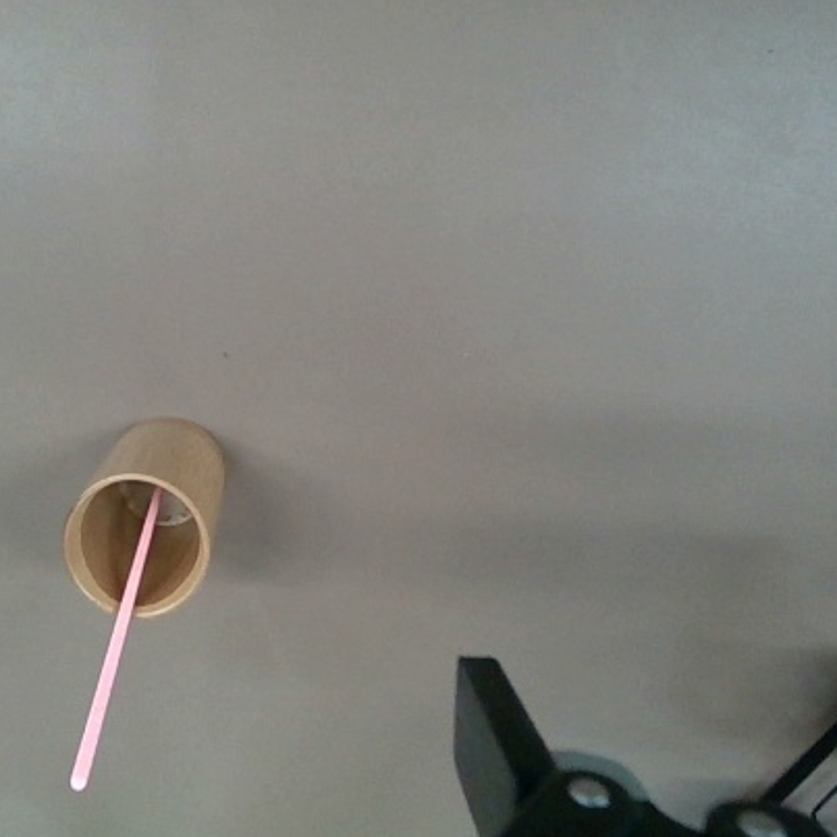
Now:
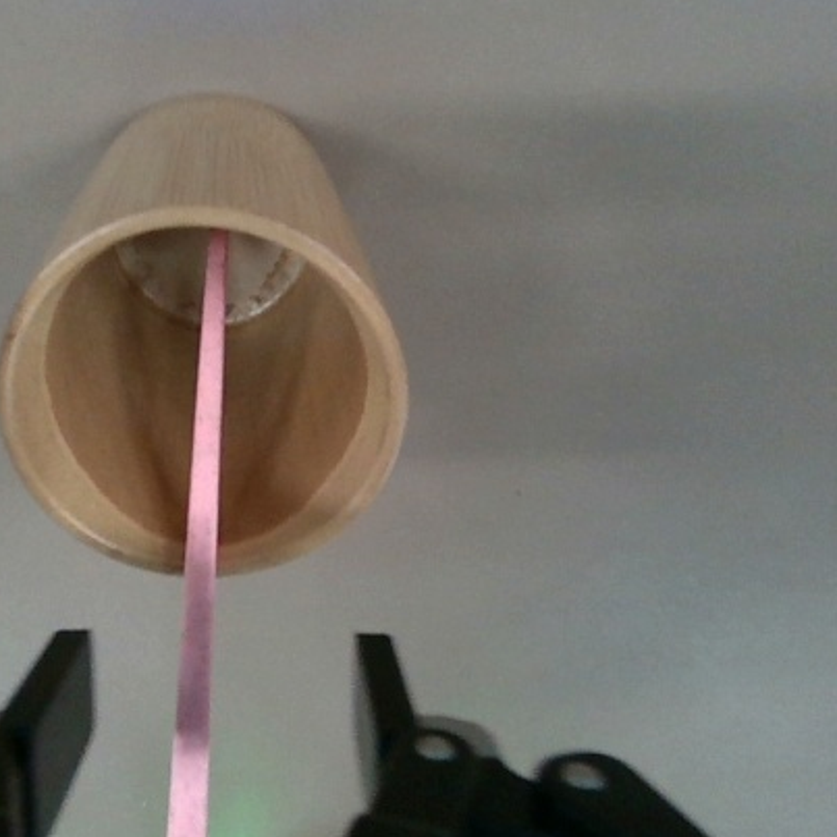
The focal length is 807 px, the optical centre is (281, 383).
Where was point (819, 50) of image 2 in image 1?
[454, 426]
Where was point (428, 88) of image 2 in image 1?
[272, 425]
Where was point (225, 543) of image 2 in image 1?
[138, 604]
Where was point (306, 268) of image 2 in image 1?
[207, 502]
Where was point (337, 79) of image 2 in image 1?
[230, 417]
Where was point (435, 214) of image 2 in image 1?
[275, 483]
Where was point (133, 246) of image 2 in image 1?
[126, 483]
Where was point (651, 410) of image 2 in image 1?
[394, 599]
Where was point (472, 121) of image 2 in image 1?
[293, 441]
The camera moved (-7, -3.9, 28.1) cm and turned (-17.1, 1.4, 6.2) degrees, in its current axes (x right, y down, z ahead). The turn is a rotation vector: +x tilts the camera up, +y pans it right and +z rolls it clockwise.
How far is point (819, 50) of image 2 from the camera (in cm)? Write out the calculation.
In image 1: (454, 426)
Lens distortion: small
With the camera's turn undone = (454, 426) rotated by (17.1, -1.4, -6.2) degrees = (429, 163)
Disparity in x = 429 - 819 = -390 px
Pixels from centre = 429 - 281 = 148 px
Depth = (focal length * move right - pixels from centre * move ahead) / disparity = (807 * (-7) - 148 * 28.1) / (-390) = (-5649 - 4158.8) / (-390) = -9807.8 / (-390) = 25.1 cm
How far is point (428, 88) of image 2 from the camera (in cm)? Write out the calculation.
In image 1: (272, 425)
Lens distortion: small
With the camera's turn undone = (272, 425) rotated by (17.1, -1.4, -6.2) degrees = (243, 182)
Disparity in x = 243 - 428 = -185 px
Pixels from centre = 243 - 281 = -38 px
Depth = (focal length * move right - pixels from centre * move ahead) / disparity = (807 * (-7) - (-38) * 28.1) / (-185) = (-5649 - (-1067.8)) / (-185) = -4581.2 / (-185) = 24.8 cm
